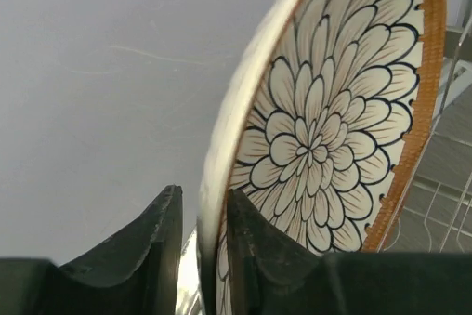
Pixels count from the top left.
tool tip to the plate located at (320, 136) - 94 millimeters.
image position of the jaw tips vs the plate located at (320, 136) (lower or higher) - Lower.
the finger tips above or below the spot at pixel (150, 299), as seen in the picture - Above.
